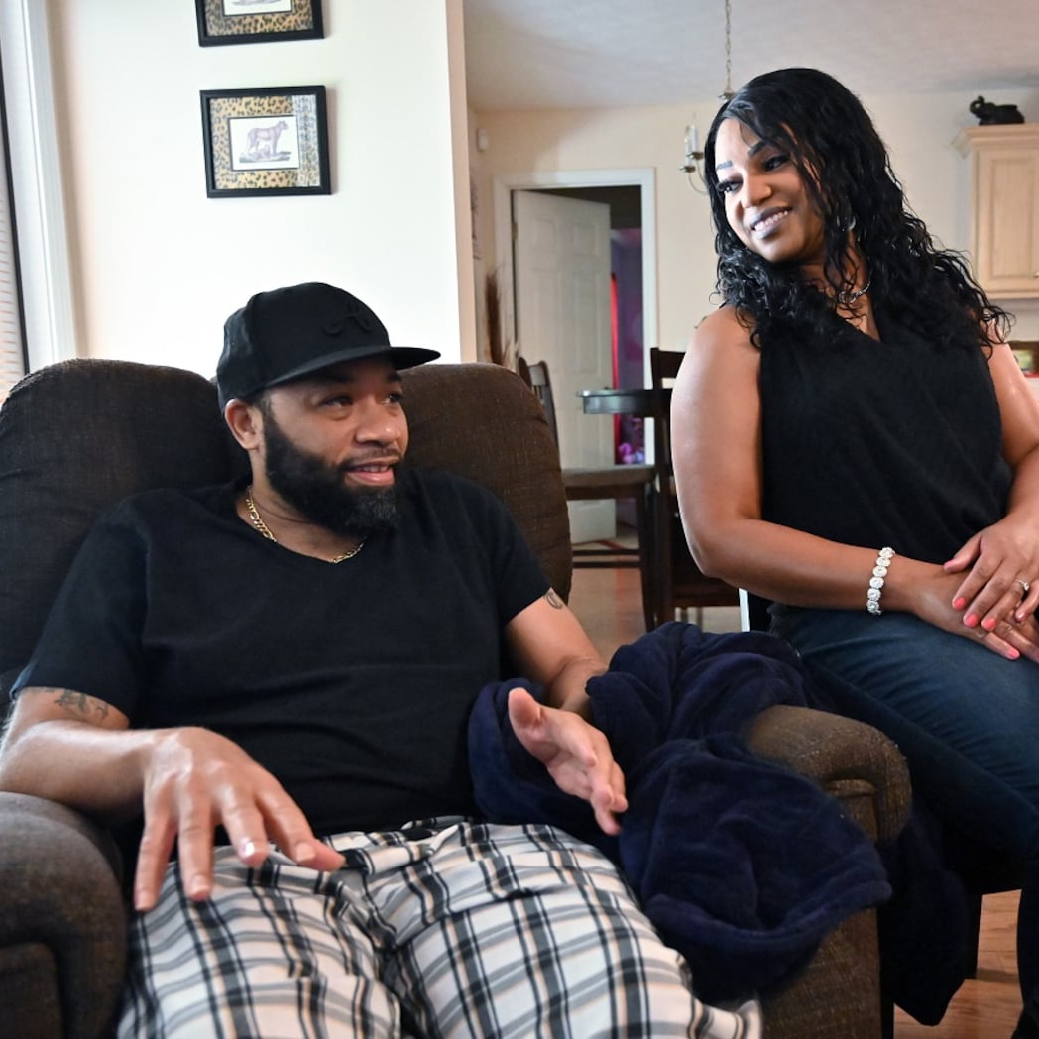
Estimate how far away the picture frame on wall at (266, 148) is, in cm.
268.0
